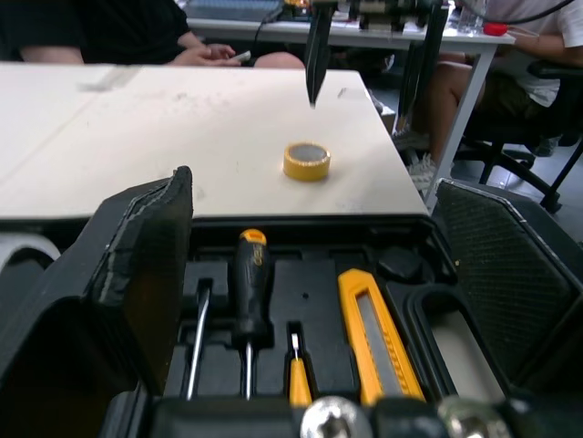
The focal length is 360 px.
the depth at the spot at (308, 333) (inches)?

roughly 7.7 in

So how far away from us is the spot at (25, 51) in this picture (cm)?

roughly 72.4 cm

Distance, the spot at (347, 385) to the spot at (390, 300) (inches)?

roughly 2.4 in

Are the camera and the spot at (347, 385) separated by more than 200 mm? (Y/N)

N

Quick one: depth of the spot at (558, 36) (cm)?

roughly 96.4 cm

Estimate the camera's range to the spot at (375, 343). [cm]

roughly 18.5 cm

